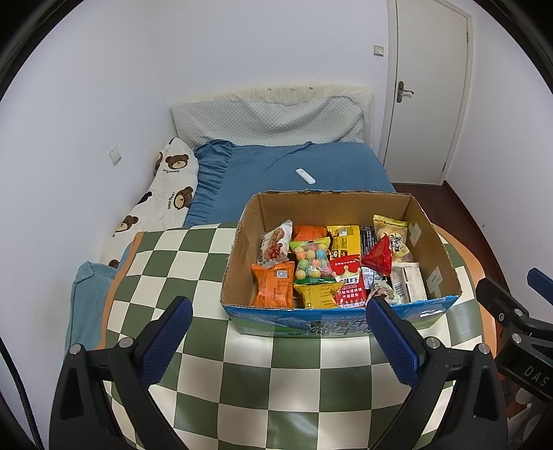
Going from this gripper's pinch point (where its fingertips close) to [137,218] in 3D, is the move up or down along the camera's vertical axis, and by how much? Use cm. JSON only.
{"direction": "up", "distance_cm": 11.9}

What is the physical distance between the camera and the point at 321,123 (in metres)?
1.45

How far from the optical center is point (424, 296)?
11.43 inches

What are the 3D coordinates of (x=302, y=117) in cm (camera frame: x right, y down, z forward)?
(20.1, -85.8, 139.9)

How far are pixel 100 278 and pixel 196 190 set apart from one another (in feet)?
2.75

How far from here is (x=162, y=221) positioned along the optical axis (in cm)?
107.3

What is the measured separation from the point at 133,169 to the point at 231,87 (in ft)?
3.00

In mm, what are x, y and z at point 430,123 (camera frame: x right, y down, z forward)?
(1395, -989, 1340)

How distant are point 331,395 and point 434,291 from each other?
0.809 ft

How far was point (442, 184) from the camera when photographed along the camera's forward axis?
1.80 metres

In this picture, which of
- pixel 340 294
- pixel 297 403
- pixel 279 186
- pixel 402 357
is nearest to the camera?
pixel 402 357

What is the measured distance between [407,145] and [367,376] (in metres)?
1.97

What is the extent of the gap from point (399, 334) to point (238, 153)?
1.69 meters

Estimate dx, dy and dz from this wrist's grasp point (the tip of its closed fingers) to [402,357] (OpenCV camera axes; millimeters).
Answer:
(52, 16, -67)

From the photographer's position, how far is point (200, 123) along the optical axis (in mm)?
1488

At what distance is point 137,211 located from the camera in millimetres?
1058

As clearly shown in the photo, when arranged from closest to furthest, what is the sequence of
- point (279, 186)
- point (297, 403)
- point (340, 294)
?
1. point (297, 403)
2. point (340, 294)
3. point (279, 186)

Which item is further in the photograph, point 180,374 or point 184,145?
point 184,145

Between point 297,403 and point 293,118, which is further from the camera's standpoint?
point 293,118

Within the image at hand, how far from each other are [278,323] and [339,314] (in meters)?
0.09

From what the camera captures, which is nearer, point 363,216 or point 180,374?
point 180,374

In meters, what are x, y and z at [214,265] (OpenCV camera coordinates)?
(-0.132, 0.070, 0.441)

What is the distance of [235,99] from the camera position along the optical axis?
1350mm

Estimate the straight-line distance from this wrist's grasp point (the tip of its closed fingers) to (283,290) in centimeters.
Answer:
23.2

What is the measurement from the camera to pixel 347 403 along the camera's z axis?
0.24 m

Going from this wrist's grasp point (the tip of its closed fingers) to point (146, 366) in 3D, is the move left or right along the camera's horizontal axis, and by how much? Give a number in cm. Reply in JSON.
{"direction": "left", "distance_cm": 5.0}

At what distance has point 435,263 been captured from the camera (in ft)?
0.96
